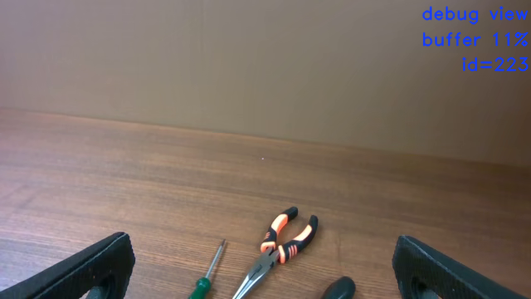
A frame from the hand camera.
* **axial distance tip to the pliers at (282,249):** 17 centimeters
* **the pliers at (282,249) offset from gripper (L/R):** 2 centimeters right
